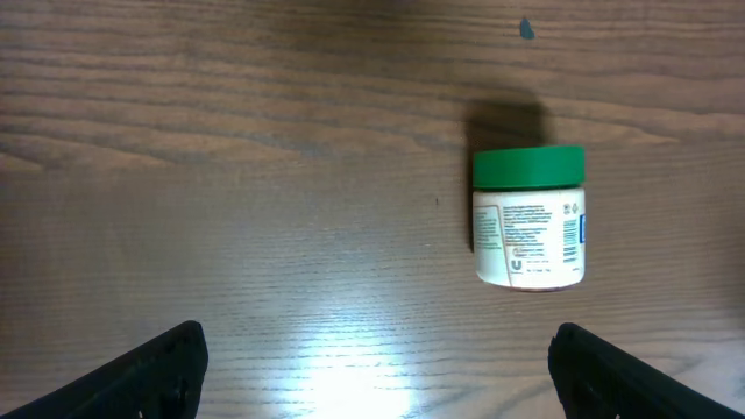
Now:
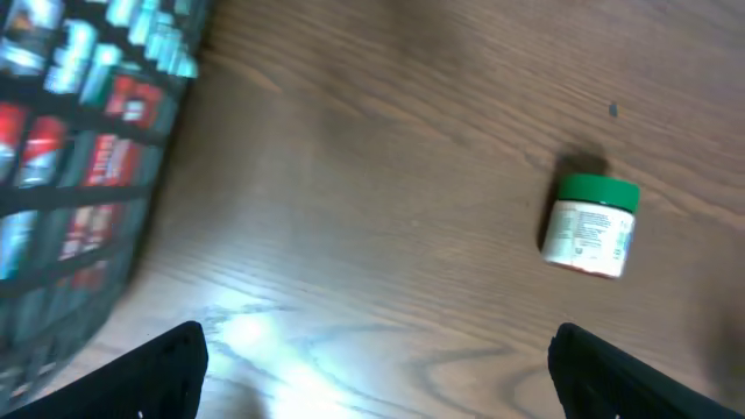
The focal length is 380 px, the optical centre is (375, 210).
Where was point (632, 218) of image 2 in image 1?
[580, 194]
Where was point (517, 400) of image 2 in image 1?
out of view
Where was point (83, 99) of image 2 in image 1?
out of view
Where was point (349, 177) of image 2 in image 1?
[178, 249]
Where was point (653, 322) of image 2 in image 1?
[661, 295]
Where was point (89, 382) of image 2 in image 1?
on the gripper
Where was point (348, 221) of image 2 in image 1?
[199, 305]
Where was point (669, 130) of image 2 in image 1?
[618, 30]
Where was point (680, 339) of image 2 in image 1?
[704, 304]
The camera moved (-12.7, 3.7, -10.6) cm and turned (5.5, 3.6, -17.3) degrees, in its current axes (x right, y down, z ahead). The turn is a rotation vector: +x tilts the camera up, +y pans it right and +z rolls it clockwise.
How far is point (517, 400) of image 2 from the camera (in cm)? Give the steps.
Match in image 1: out of view, so can't triangulate
Depth by eye ~ 38.3 cm
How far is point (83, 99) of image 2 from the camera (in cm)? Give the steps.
Match in image 1: out of view, so can't triangulate
Depth by eye ~ 15.1 cm
